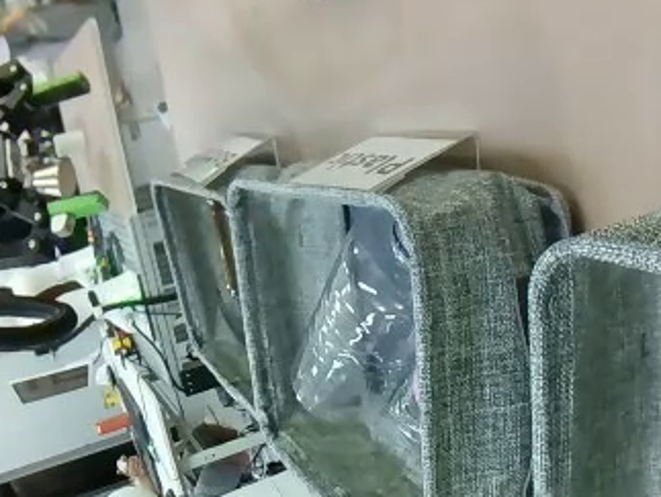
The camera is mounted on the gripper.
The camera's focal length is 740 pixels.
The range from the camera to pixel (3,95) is 503 millimeters.
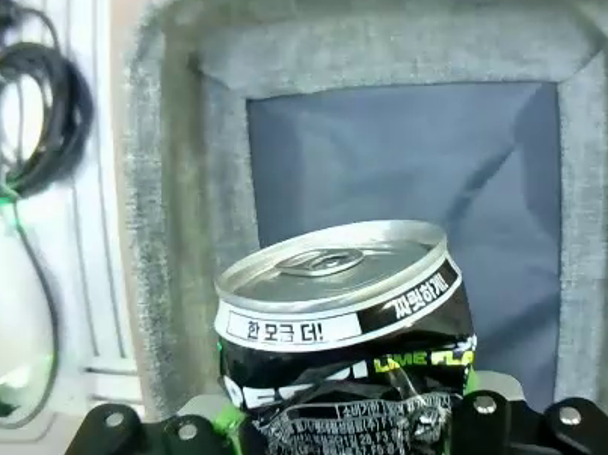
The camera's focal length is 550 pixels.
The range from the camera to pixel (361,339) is 110 millimeters.
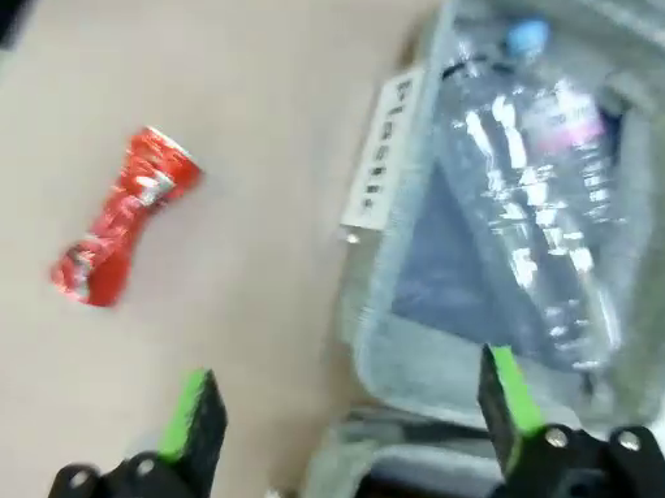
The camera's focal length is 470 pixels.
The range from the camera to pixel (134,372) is 314 millimeters.
